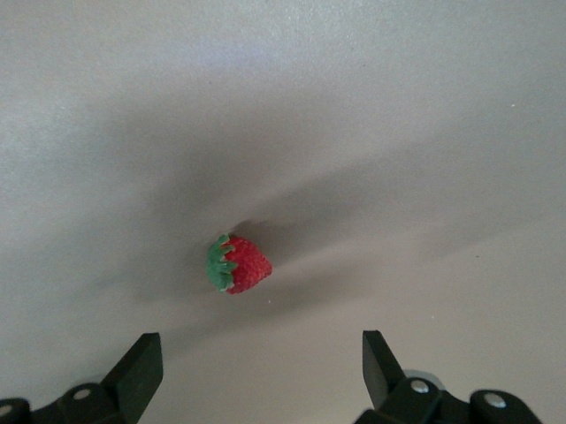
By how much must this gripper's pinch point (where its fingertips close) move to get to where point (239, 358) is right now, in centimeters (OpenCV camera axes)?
(-2.1, 3.9, 6.8)

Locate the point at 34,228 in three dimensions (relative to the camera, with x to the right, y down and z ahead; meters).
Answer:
(-0.138, 0.008, 0.186)

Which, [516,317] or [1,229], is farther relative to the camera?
[516,317]

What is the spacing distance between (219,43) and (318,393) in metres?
0.236

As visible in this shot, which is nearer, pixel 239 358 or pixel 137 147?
pixel 137 147

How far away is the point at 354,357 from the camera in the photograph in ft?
0.780

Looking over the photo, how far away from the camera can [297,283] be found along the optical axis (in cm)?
21.1

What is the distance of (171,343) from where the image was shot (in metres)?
0.224

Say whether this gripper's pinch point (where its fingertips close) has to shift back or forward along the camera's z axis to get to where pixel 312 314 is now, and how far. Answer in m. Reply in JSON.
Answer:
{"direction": "forward", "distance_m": 0.058}

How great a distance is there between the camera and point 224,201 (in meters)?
0.186

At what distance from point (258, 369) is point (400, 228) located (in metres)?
0.137

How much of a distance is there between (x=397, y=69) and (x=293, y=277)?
0.419ft

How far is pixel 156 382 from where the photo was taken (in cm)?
14.3

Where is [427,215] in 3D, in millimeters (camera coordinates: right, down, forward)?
(82, 1, 196)

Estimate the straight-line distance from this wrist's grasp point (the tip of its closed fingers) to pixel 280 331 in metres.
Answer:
0.065

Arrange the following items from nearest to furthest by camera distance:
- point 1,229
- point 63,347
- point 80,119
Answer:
point 80,119 → point 1,229 → point 63,347

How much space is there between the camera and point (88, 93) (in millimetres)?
160

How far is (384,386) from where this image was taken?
0.115 metres

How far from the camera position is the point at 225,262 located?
17.9 centimetres

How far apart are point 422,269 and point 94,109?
202 mm

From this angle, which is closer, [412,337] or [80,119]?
[80,119]

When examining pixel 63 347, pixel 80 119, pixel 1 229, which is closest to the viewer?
pixel 80 119

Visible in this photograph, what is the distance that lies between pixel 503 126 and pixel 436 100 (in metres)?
0.041

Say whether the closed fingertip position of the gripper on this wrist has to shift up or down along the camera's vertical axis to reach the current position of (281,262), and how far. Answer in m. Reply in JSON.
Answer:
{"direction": "up", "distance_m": 0.030}

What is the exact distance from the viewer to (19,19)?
14.6 centimetres

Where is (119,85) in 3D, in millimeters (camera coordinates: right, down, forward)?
(-78, -60, 159)

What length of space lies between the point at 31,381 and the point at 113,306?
0.086 m
